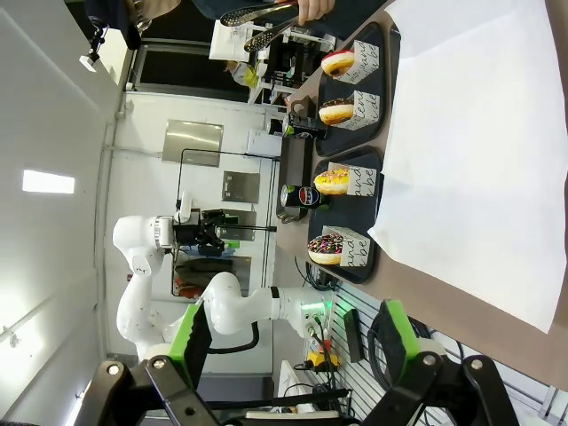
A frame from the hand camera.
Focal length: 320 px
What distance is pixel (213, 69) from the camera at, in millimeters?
3907 mm
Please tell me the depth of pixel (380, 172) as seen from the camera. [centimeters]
55.7 cm
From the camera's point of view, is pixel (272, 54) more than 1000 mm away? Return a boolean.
true
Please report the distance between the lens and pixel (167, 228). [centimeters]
76.4 cm
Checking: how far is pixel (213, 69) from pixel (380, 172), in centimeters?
401.7 cm
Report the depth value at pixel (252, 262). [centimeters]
420.6 cm
